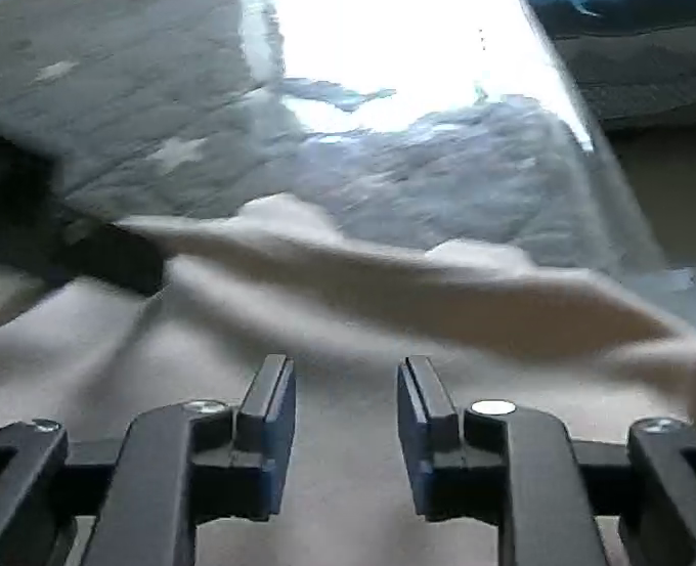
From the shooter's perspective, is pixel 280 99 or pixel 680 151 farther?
pixel 680 151

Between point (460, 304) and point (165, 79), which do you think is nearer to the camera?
point (460, 304)

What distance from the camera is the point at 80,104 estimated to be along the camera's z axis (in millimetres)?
375

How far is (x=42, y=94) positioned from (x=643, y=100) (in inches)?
48.28

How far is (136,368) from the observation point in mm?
182

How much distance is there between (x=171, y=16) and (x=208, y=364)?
0.340 metres

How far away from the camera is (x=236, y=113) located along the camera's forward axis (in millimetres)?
350

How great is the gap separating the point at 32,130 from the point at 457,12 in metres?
0.244

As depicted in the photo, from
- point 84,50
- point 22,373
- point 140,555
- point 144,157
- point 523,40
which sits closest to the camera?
point 140,555

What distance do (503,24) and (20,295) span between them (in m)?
0.292

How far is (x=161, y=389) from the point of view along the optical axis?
0.179m

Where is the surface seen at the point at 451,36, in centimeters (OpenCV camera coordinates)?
(5.6, -13.1, 38.7)

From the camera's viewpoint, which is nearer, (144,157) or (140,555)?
(140,555)

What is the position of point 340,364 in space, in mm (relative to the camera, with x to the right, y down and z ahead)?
(-2, 20, 181)

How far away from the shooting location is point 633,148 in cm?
142.1

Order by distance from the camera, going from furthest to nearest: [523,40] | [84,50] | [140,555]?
[84,50]
[523,40]
[140,555]

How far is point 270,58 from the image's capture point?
39.0 centimetres

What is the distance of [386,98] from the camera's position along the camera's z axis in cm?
34.3

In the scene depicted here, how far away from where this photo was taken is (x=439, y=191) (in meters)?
0.285

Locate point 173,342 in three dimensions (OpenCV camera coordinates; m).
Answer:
(-0.044, 0.015, 0.187)

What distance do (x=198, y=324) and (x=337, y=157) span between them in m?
0.141

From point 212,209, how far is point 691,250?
109.9cm

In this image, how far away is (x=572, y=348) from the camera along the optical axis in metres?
0.177
